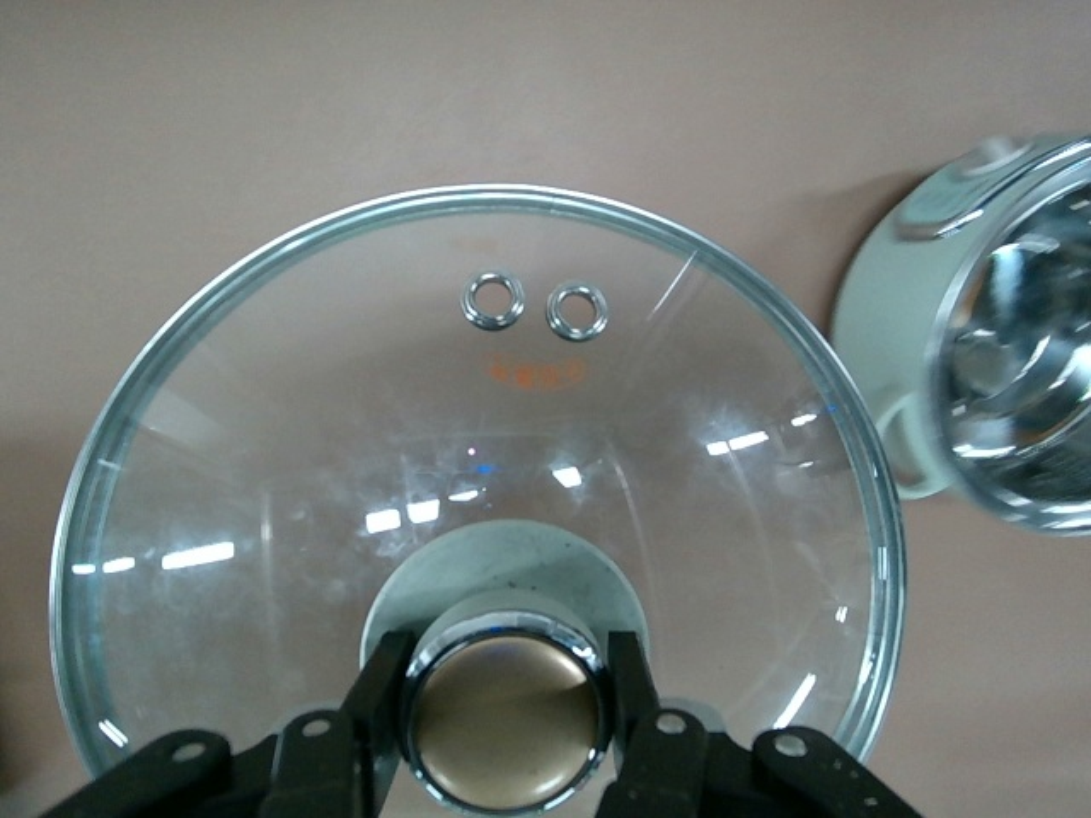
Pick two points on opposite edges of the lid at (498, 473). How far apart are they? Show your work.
Physical size ≈ 22.8 cm
Opposite edges: (72, 483), (885, 465)
Size in the image = √((885 − 72)² + (483 − 465)²) = 813 px
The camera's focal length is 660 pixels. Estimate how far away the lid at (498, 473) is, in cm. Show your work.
Depth = focal length × physical size ÷ size in the image = 660 × 22.8 ÷ 813 = 18.5 cm
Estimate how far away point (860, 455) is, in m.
0.20
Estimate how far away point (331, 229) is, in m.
0.17
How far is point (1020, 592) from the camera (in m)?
0.59
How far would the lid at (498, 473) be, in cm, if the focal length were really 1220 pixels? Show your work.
Depth = focal length × physical size ÷ size in the image = 1220 × 22.8 ÷ 813 = 34.2 cm
